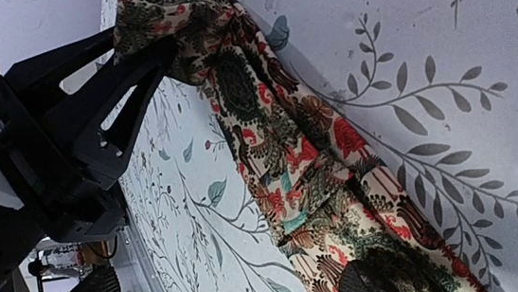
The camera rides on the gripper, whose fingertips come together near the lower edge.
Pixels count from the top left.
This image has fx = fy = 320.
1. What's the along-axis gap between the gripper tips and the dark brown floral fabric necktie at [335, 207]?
Around 1.4cm
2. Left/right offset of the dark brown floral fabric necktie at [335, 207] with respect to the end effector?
Right 3.5cm
